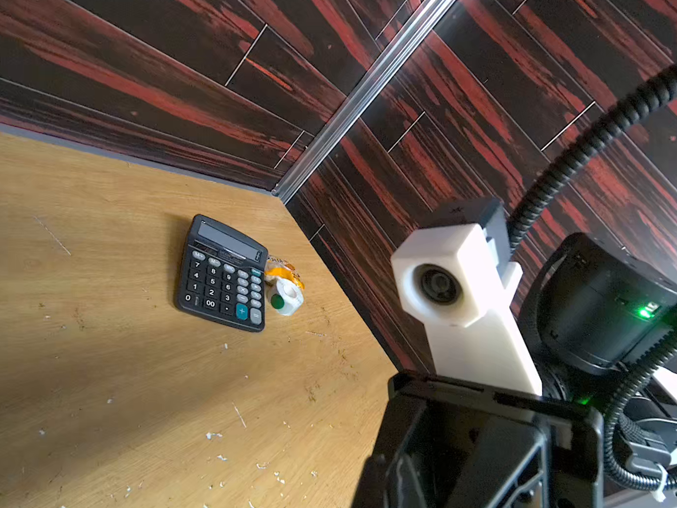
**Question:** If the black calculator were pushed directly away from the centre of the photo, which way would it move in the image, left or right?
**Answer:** left

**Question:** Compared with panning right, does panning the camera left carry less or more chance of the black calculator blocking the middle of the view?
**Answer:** more

